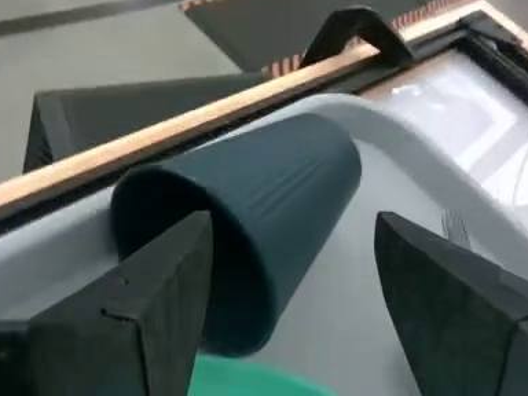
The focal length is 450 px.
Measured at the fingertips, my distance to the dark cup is 2.4 inches.
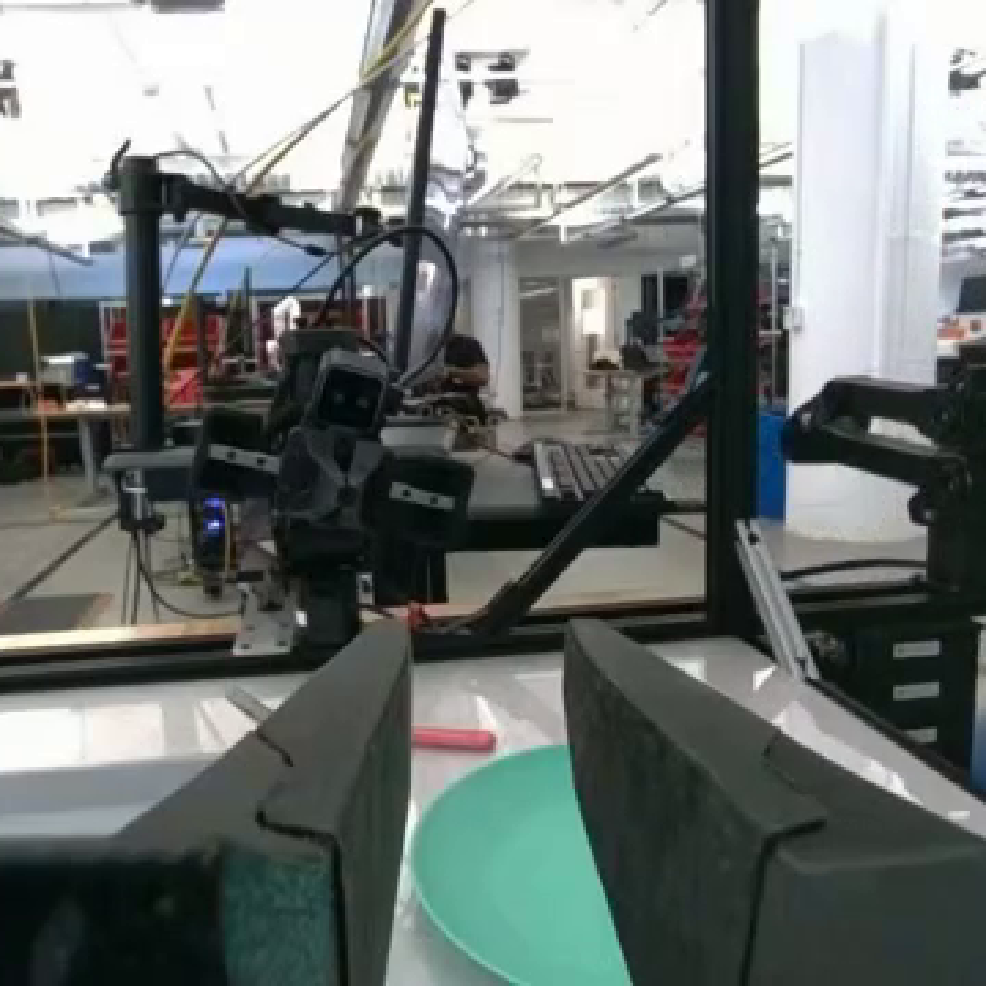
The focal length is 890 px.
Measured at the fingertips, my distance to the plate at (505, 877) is 12.2 inches.
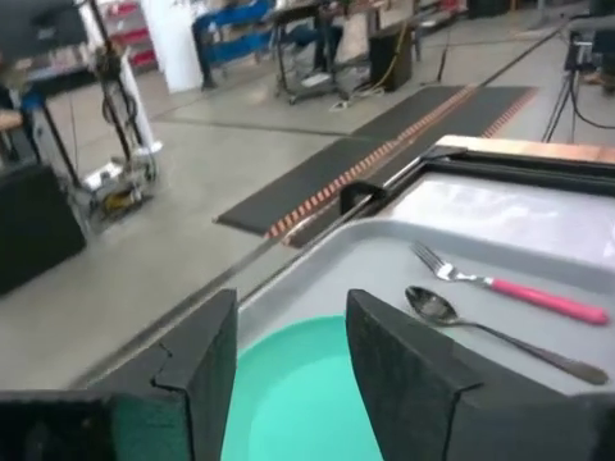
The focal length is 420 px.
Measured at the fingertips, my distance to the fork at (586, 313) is 16.1 inches.
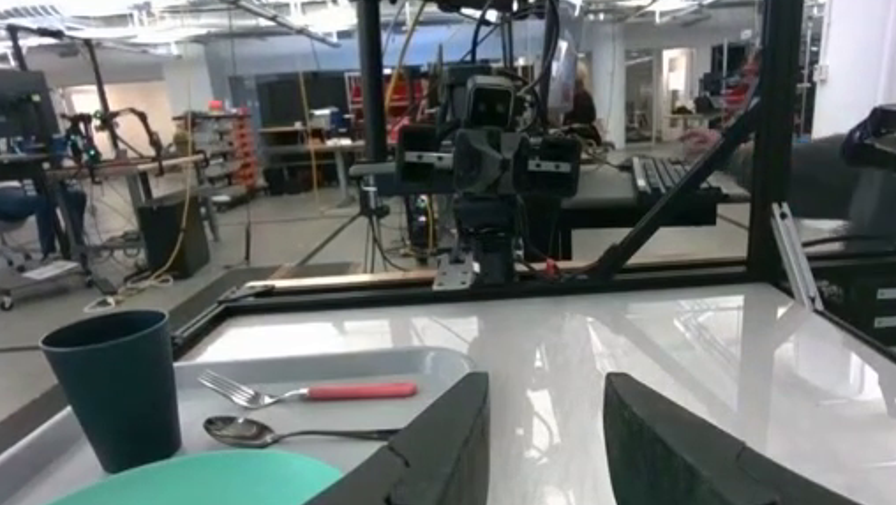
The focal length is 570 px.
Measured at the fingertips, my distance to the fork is 16.8 inches.
